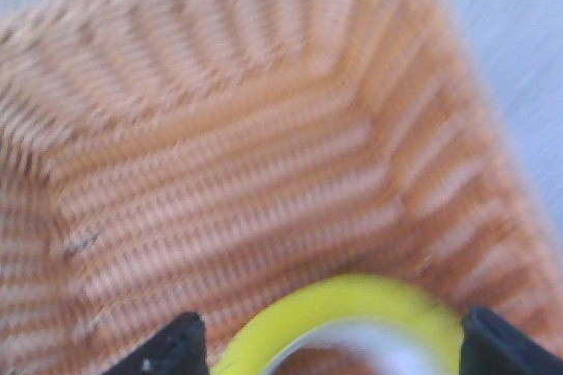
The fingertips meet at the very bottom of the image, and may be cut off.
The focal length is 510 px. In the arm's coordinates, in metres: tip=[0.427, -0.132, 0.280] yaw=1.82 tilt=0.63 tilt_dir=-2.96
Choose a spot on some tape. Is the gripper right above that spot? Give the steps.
Tape: pixel (381, 319)
Going straight down, the gripper lands at: (308, 368)
Gap right in the image ≈ 0.029 m
Gap up in the image ≈ 0.020 m
Image right, in the arm's axes = (cos(yaw), sin(yaw)) = (cos(1.82), sin(1.82)) = (-0.247, 0.969)
Image up, in the arm's axes = (-sin(yaw), cos(yaw)) = (-0.969, -0.247)
Move = gap right · image right + gap up · image up = 0.029 · (-0.247, 0.969) + 0.020 · (-0.969, -0.247) = (-0.027, 0.023) m
New position = tip + move = (0.427, -0.132) + (-0.027, 0.023) = (0.400, -0.109) m
Length of the move = √((-0.027)² + 0.023²) = 0.035 m
Lined up (within 0.02 m)? 0.035 ≥ 0.02, so no
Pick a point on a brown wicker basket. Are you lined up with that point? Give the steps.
Brown wicker basket: pixel (210, 154)
Going straight down, the gripper lands at: (308, 368)
Gap right in the image ≈ -0.057 m
Gap up in the image ≈ 0.111 m
Image right, in the arm's axes = (cos(yaw), sin(yaw)) = (cos(1.82), sin(1.82)) = (-0.247, 0.969)
Image up, in the arm's axes = (-sin(yaw), cos(yaw)) = (-0.969, -0.247)
Move = gap right · image right + gap up · image up = -0.057 · (-0.247, 0.969) + 0.111 · (-0.969, -0.247) = (-0.093, -0.083) m
New position = tip + move = (0.427, -0.132) + (-0.093, -0.083) = (0.334, -0.215) m
Length of the move = √((-0.093)² + (-0.083)²) = 0.125 m
Lined up (within 0.02 m)? 0.125 ≥ 0.02, so no
